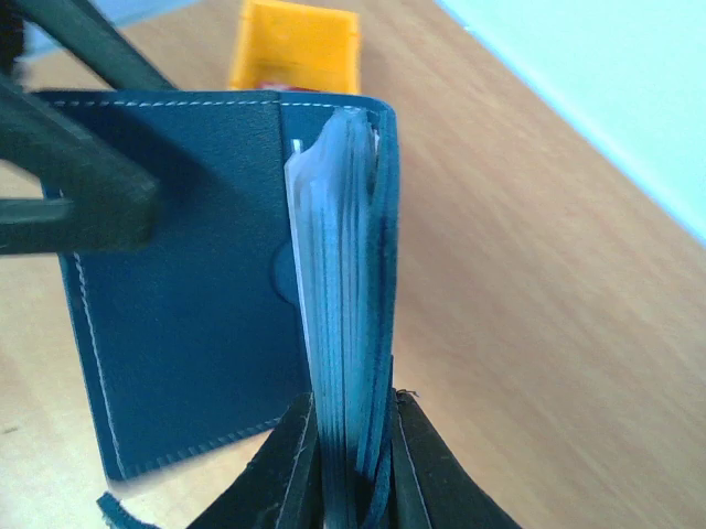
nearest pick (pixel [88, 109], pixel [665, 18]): Pixel [88, 109]
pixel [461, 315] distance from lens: 424 millimeters
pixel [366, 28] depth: 567 millimeters
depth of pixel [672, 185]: 534 millimeters
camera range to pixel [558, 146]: 541 millimeters
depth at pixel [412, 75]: 546 millimeters
